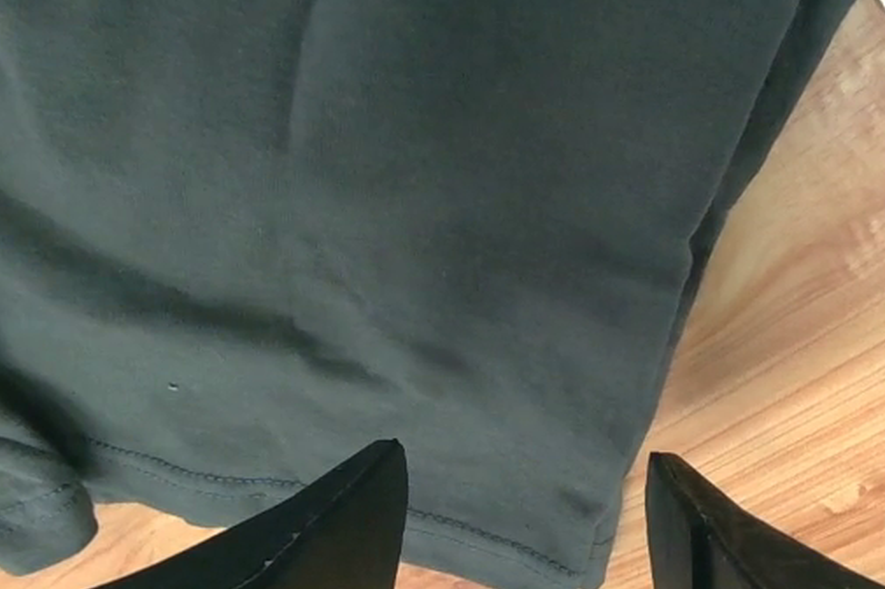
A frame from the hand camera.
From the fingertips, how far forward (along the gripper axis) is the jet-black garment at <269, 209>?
0.018 metres from the fingertips.

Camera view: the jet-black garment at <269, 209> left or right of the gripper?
That's left.

